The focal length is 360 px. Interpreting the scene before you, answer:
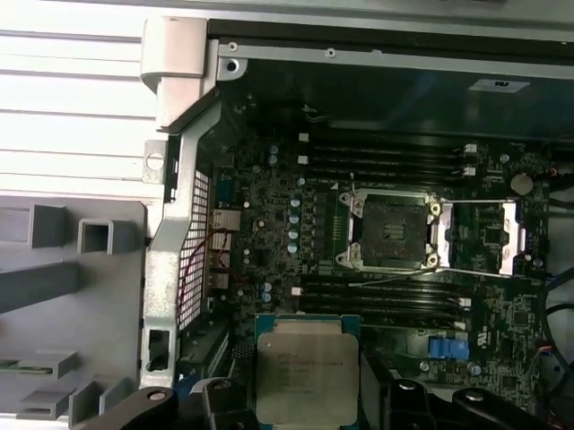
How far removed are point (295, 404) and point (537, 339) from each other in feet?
0.948

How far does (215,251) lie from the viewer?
306mm

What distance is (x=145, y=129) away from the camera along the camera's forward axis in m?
0.350

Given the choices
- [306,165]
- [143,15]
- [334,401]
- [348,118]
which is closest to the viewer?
[334,401]

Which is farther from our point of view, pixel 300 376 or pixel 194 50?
pixel 194 50

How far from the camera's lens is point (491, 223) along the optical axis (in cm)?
32.6

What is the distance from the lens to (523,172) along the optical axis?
321mm

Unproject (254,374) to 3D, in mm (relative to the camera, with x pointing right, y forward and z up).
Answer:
(-13, 148, -65)

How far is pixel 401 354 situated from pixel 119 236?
0.275 meters

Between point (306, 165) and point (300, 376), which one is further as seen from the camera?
point (306, 165)

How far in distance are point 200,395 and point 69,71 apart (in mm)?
369

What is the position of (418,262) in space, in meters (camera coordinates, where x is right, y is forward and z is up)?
(0.121, 0.322, -0.040)

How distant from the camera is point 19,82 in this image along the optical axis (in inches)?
13.86

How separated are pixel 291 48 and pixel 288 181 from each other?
15.7 cm

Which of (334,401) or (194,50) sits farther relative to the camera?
(194,50)

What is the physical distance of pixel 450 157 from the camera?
1.062ft

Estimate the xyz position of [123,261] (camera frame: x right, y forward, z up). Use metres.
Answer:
(-0.156, 0.342, -0.041)

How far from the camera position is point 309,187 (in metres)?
0.326

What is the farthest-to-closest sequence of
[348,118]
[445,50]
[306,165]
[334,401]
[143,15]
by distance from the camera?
[143,15] → [306,165] → [348,118] → [445,50] → [334,401]

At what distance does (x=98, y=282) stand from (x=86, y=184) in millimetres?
97

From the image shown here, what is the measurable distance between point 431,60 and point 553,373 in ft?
1.048

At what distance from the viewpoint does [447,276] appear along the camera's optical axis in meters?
0.324

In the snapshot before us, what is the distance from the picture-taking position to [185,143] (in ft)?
0.633
